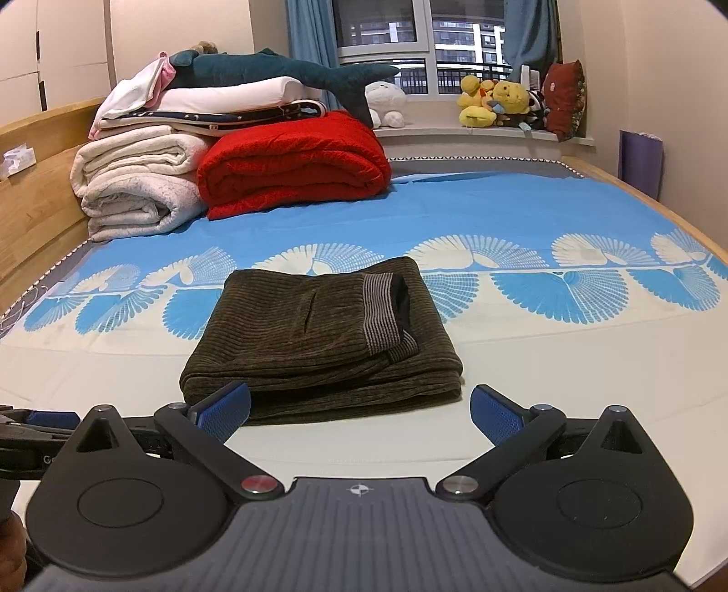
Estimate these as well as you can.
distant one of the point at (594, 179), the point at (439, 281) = The point at (594, 179)
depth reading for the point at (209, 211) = 98.0 cm
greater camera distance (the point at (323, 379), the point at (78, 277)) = The point at (78, 277)
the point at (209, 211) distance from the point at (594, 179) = 137.7 cm
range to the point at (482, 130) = 125.5 cm
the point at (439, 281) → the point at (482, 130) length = 105.9 cm
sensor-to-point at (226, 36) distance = 104.9 cm
